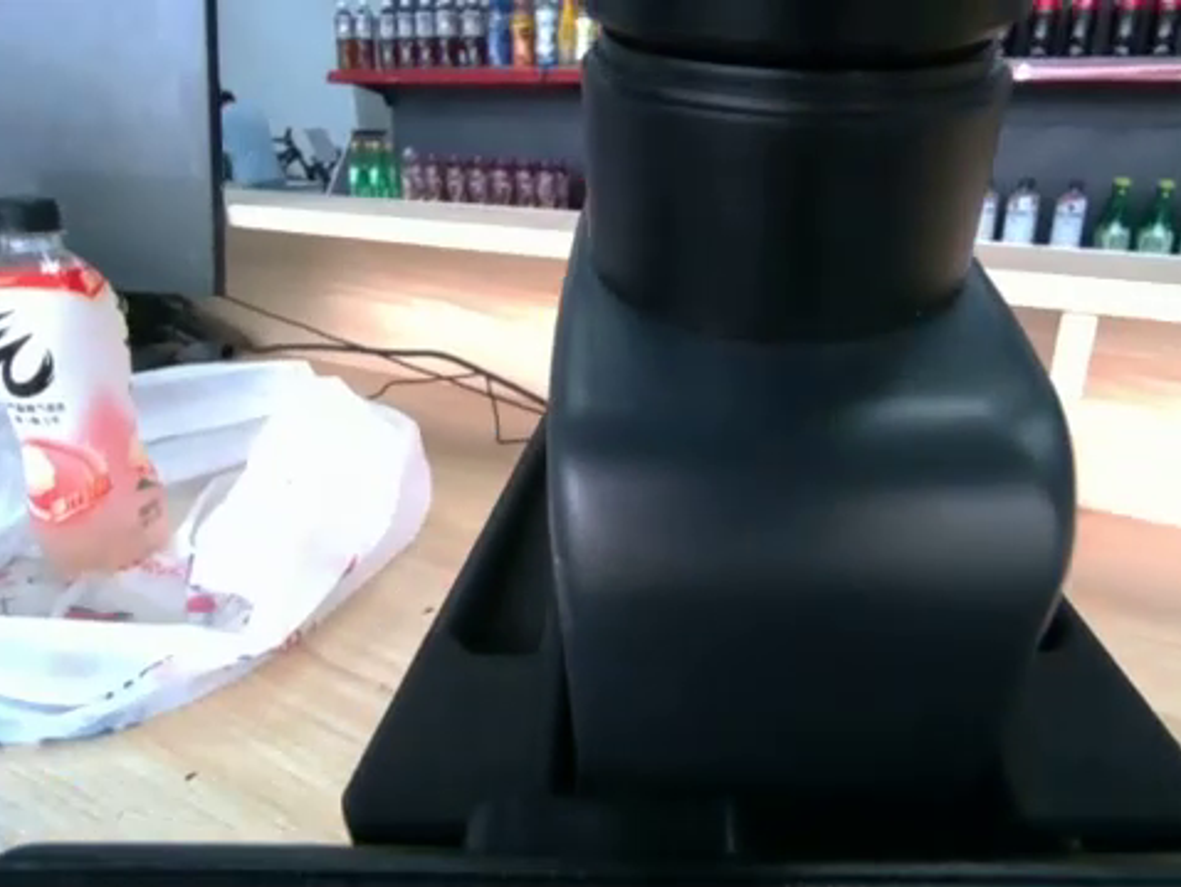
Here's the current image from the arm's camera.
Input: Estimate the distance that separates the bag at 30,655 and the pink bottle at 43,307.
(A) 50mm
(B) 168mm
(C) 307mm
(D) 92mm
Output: B
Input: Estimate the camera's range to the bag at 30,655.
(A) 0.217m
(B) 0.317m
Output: B
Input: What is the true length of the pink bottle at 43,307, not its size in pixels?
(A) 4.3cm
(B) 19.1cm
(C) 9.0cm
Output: B
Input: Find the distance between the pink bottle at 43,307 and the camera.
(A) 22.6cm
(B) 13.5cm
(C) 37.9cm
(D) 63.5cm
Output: C
